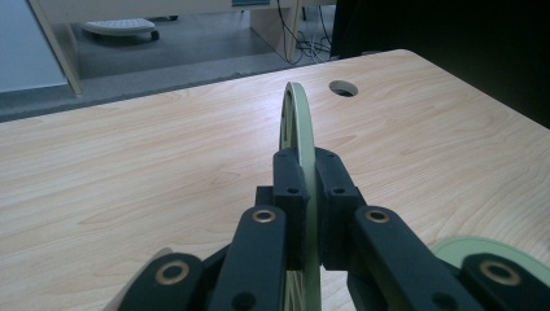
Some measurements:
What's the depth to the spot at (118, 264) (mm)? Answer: 230 mm.
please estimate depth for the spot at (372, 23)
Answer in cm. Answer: 136.4 cm.
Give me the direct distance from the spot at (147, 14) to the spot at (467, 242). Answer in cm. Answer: 143.5 cm.
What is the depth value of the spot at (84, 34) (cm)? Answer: 170.2 cm.
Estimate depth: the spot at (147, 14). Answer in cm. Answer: 125.5 cm.
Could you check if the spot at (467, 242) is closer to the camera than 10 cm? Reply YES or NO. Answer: NO.
